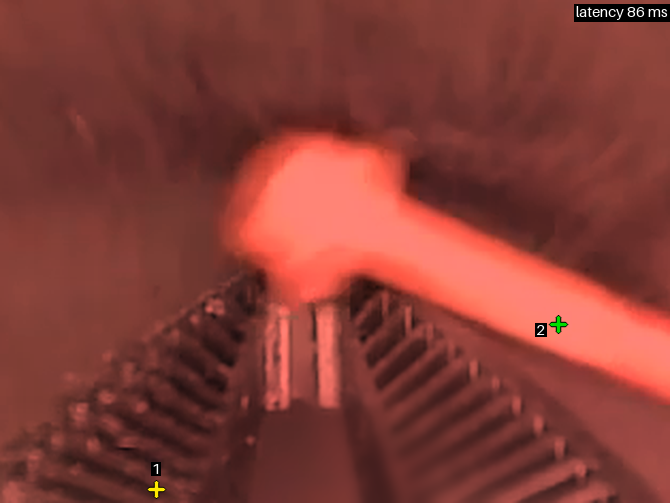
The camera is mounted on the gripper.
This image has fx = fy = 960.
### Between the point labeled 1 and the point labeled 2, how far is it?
Going straight from the point labeled 2 to the point labeled 1 covers 5.4 cm.

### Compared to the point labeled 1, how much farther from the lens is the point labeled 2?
Seen from the camera, the point labeled 2 lies further off than the point labeled 1 by about 2.7 cm.

